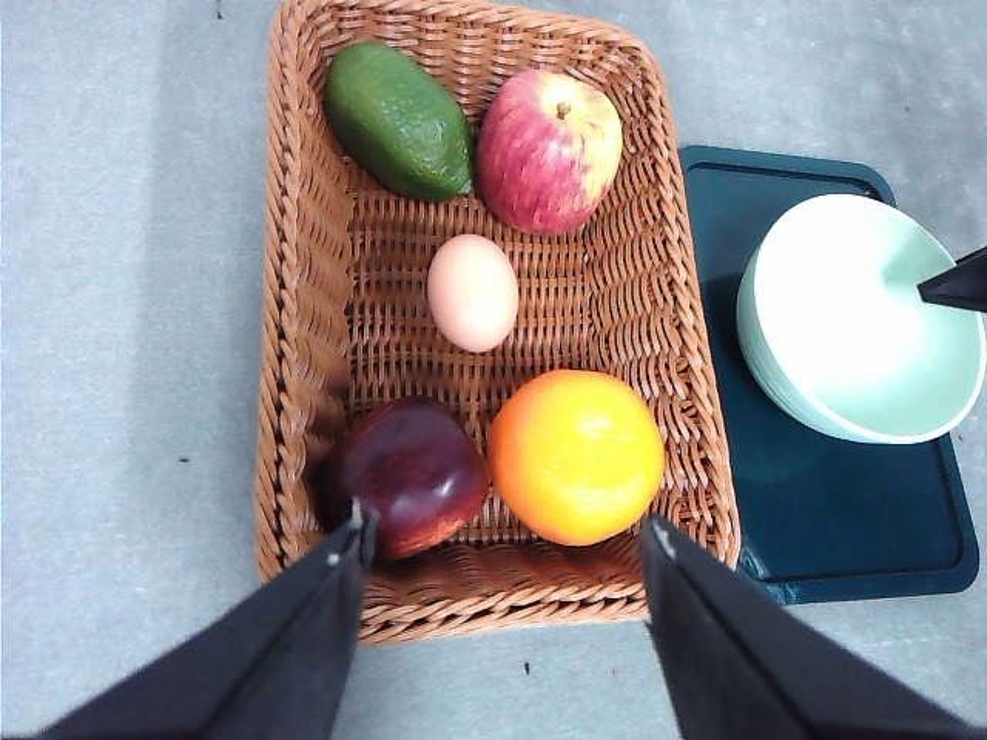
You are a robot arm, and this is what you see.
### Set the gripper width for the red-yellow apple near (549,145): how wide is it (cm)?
~6.9 centimetres.

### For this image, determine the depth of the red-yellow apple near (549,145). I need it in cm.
~32.1 centimetres.

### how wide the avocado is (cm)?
~5.4 centimetres.

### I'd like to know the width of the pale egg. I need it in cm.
~4.2 centimetres.

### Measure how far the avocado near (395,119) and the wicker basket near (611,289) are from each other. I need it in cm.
~13.8 centimetres.

